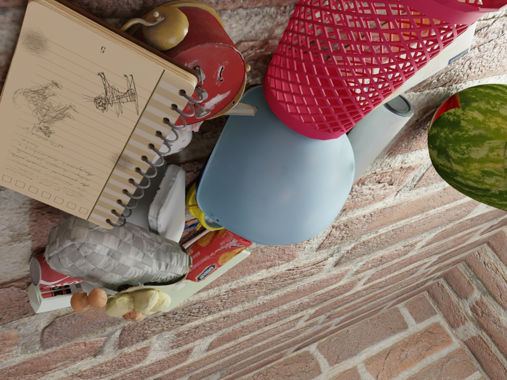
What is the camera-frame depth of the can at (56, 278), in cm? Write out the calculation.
Edges: (38, 254), (78, 283)
Real size parallel to the image plane ≈ 7.6 cm
Apparent size = √((78 − 38)² + (283 − 254)²) = 49 px
Focal length ≈ 480 px
Depth = focal length × real size ÷ apparent size = 480 × 7.6 ÷ 49 = 74.4 cm
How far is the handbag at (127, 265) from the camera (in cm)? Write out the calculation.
Edges: (44, 255), (188, 272)
Real size parallel to the image plane ≈ 18.5 cm
Apparent size = √((188 − 44)² + (272 − 255)²) = 145 px
Depth = focal length × real size ÷ apparent size = 480 × 18.5 ÷ 145 = 61.2 cm
